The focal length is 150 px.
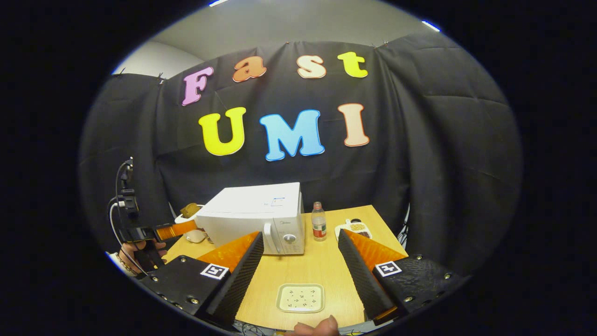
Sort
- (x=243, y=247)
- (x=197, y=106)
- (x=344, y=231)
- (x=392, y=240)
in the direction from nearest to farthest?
(x=243, y=247), (x=344, y=231), (x=392, y=240), (x=197, y=106)

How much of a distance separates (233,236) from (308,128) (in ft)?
2.32

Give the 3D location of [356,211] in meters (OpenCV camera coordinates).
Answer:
(0.314, 0.257, 0.764)

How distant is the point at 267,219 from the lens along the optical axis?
1.469 feet

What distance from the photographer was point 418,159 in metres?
0.64

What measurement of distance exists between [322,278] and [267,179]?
0.66 meters

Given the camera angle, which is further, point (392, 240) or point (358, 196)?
point (358, 196)

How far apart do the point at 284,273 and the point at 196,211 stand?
22.71 inches

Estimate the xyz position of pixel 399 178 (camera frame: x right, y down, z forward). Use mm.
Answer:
(625, 53, 782)

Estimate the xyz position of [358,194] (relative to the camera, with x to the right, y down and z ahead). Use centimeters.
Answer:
(36.9, 17.0, 87.9)

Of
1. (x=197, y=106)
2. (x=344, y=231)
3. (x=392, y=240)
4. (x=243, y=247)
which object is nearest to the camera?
(x=243, y=247)

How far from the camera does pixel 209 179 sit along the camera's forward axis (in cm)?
85.1

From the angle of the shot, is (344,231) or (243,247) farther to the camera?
(344,231)

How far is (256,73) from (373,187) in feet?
3.61

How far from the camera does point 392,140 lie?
0.77 meters

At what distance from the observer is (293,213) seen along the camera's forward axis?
45.4 cm

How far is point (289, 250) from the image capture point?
496 mm

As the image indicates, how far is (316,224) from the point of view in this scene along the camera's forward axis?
1.824ft

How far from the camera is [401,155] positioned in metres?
0.75

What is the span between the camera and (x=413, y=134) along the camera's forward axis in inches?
25.36

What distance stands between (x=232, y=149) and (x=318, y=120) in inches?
21.18

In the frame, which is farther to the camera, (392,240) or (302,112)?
(302,112)

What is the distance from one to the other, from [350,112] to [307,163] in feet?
1.41
